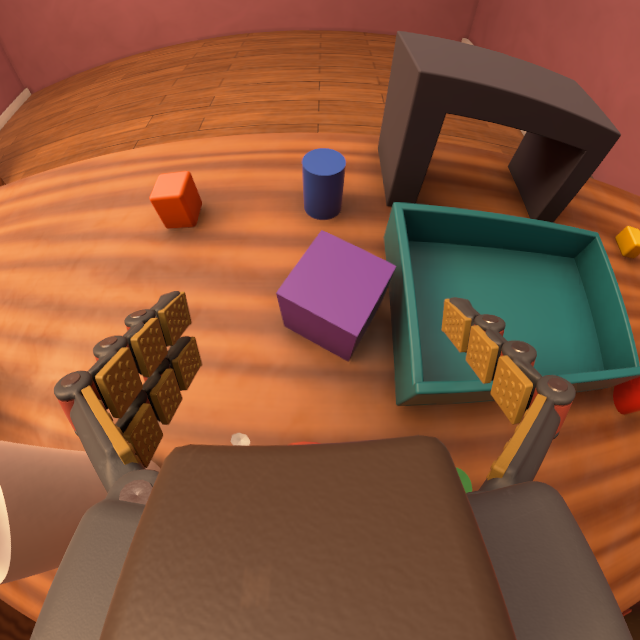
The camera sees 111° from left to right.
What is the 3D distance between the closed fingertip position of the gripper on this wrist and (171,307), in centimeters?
7.3

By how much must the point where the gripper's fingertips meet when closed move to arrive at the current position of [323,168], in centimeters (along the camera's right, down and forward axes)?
(0.4, -12.9, 9.3)

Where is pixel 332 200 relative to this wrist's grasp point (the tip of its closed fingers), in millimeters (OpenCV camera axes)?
(13, -110, 121)

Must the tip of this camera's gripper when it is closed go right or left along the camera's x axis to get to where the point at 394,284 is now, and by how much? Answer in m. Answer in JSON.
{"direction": "right", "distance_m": 0.060}

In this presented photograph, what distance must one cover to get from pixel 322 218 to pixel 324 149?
0.223ft

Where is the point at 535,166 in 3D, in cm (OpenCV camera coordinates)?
(24.9, -17.7, 29.8)

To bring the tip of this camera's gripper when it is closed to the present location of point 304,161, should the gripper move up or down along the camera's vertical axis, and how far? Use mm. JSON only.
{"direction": "up", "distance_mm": 138}

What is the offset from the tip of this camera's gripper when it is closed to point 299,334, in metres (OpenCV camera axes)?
(-0.015, 0.011, 0.099)

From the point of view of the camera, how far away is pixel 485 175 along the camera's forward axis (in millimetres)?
350

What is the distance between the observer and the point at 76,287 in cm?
28.6

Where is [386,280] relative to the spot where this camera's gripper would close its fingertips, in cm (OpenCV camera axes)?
(4.6, -2.7, 5.2)

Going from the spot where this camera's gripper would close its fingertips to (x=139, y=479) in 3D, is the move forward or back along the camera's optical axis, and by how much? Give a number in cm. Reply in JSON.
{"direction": "back", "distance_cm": 11.5}

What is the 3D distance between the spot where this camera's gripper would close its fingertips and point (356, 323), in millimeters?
46

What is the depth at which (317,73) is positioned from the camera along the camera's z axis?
1.883m

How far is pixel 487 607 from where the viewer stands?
0.049ft

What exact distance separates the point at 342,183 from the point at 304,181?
34 millimetres

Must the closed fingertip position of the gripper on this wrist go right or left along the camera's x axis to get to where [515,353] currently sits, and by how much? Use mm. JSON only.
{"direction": "right", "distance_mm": 75}

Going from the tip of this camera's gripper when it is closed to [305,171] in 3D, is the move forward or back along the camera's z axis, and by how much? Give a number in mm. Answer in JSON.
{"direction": "forward", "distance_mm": 96}

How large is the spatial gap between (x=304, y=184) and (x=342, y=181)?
0.034 m

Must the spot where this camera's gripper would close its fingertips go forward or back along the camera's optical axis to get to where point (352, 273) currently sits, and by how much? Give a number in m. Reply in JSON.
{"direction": "forward", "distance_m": 0.053}
